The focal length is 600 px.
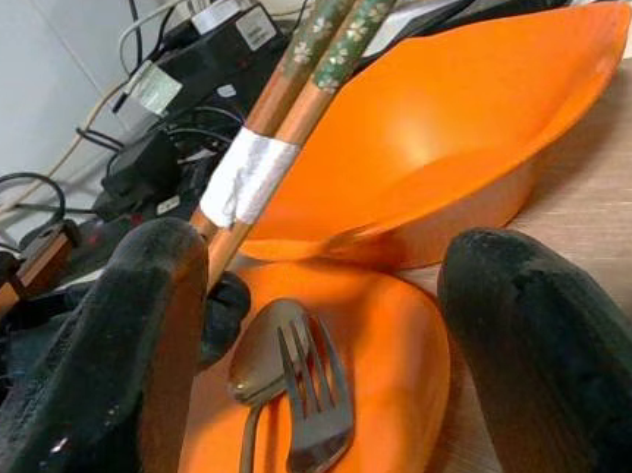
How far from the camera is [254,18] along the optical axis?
57.8cm

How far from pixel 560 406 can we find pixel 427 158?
0.885ft

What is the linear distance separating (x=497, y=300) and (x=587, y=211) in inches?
6.70

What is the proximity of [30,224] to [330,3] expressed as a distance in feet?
2.133

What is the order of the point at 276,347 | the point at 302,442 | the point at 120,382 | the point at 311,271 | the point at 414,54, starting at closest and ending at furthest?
the point at 120,382 → the point at 302,442 → the point at 276,347 → the point at 311,271 → the point at 414,54

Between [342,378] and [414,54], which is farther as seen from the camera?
[414,54]

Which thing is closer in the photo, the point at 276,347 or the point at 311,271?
the point at 276,347

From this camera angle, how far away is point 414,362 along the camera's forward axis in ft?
0.633

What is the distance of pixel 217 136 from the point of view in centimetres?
54.0

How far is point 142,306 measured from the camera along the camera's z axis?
0.227 ft

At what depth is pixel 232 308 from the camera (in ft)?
0.526

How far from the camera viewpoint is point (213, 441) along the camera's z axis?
226 mm

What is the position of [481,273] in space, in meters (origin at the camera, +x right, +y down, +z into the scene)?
(0.024, 0.005, 0.088)

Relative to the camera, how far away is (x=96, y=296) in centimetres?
7.1

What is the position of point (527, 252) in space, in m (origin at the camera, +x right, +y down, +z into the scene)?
(0.029, 0.002, 0.083)

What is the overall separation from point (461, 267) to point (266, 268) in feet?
0.696

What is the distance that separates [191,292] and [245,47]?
52.8 centimetres

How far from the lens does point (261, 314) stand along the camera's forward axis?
0.275m

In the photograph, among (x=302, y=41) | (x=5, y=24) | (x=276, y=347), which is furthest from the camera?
(x=5, y=24)

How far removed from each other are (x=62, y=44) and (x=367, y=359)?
634mm

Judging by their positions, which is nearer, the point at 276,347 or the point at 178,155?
the point at 276,347

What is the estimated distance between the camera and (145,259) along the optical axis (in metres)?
0.078

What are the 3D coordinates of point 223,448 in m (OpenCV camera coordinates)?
(-0.034, 0.078, 0.219)
